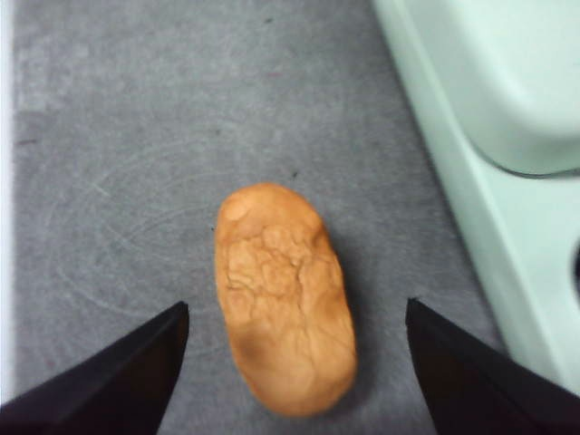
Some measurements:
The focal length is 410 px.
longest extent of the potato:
3.5 in
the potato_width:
1.9 in
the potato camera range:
5.9 in
